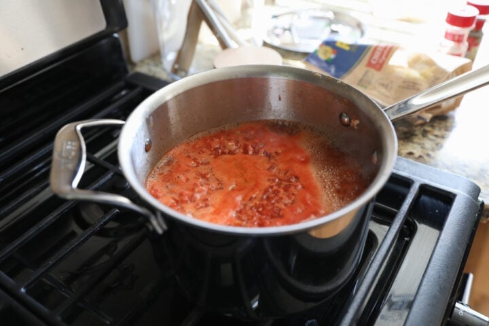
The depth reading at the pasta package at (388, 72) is 909 mm.
